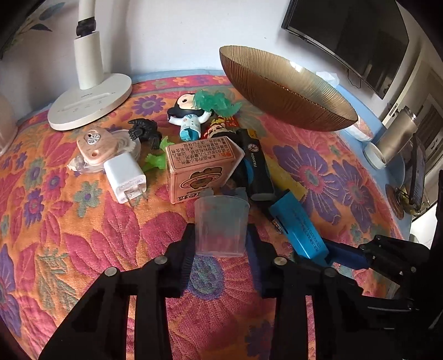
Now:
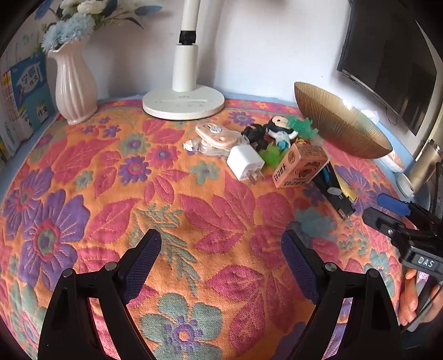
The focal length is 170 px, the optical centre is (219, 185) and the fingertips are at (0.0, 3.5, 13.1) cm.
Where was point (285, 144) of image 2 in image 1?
[188, 134]
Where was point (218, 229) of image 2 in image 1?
[98, 274]
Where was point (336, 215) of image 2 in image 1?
[269, 228]
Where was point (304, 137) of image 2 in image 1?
[224, 115]
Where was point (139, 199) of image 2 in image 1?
[38, 244]
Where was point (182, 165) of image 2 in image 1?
[68, 193]
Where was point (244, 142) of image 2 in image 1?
[131, 144]
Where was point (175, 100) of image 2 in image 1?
[77, 103]
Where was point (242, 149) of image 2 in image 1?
[111, 166]
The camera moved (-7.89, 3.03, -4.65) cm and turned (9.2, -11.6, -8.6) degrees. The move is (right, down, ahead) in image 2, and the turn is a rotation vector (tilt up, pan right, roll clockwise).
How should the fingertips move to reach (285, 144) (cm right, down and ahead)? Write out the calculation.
In image 1: (188, 134)
Lens distortion: too large to triangulate
Estimated depth ≈ 21.2 cm
Right of the camera ≈ 8.8 cm
Down from the camera ≈ -5.5 cm
Offset = (right, down, depth) - fingertips = (8.8, -5.5, 21.2) - (0.0, 3.5, 13.1) = (8.8, -9.0, 8.1) cm
Is that point where the fingertips would close? no
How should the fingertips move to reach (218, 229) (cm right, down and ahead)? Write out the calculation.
In image 1: (98, 274)
Lens distortion: too large to triangulate
Estimated depth ≈ 14.2 cm
Right of the camera = (x - centre x) * depth / focal length = (218 - 219) * 14.2 / 170 = -0.1 cm
Down from the camera = (y - centre y) * depth / focal length = (229 - 185) * 14.2 / 170 = 3.7 cm
Offset = (right, down, depth) - fingertips = (-0.1, 3.7, 14.2) - (0.0, 3.5, 13.1) = (-0.1, 0.2, 1.1) cm
Is that point where the fingertips would close? maybe
